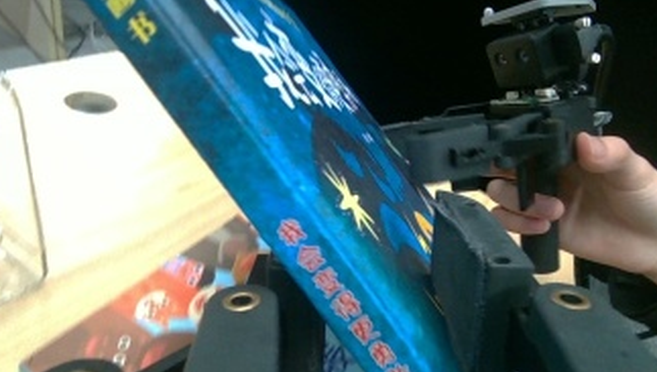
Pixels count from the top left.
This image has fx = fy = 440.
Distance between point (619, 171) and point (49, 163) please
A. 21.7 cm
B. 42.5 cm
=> B
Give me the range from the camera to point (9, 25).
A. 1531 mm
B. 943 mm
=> A
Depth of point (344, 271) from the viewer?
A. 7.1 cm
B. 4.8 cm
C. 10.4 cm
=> A
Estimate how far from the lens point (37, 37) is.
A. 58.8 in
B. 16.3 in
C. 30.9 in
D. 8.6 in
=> A
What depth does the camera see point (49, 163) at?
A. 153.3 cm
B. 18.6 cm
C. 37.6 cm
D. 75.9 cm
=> C
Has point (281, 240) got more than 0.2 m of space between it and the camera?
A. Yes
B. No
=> B
